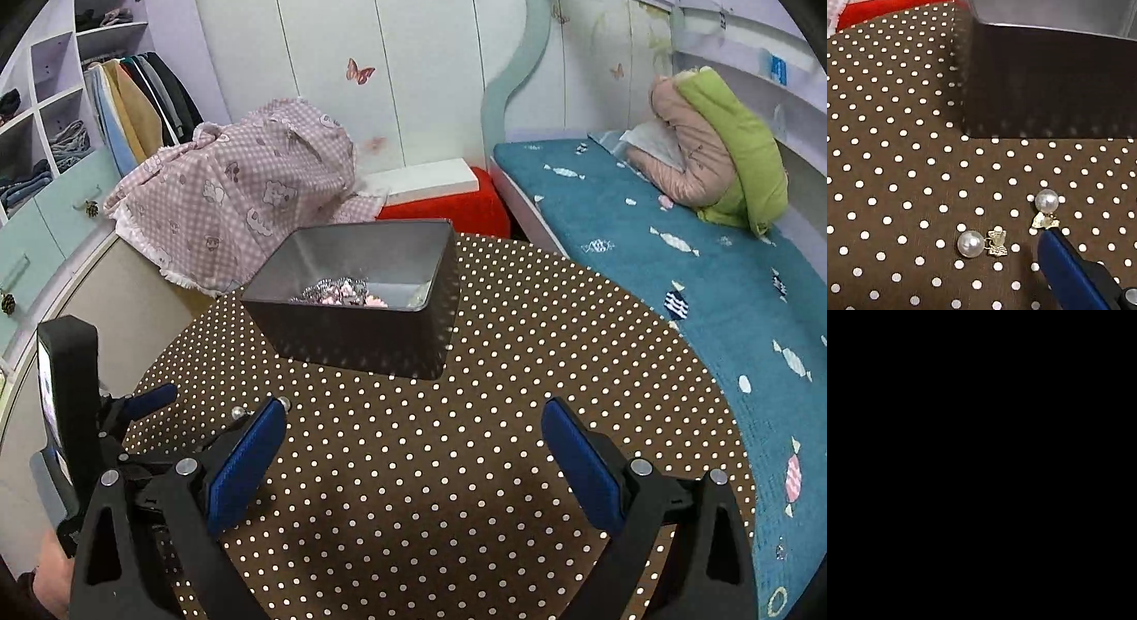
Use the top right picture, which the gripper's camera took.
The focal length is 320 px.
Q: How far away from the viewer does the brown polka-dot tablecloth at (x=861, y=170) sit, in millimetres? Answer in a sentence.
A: In this image, the depth of the brown polka-dot tablecloth at (x=861, y=170) is roughly 147 mm.
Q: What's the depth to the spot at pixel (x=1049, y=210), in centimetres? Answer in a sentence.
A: The spot at pixel (x=1049, y=210) is at a depth of 14.3 cm.
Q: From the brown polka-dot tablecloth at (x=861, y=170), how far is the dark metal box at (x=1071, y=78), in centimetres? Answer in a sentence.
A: Measured point to point, the brown polka-dot tablecloth at (x=861, y=170) and the dark metal box at (x=1071, y=78) are 11.2 cm apart.
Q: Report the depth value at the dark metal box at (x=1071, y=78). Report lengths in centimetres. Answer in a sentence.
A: The dark metal box at (x=1071, y=78) lies at roughly 14.3 cm from the camera.
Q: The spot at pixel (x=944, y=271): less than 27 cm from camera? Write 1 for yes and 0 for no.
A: 1
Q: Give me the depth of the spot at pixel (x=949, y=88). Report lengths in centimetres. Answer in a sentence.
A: The camera is separated from the spot at pixel (x=949, y=88) by 19.2 cm.
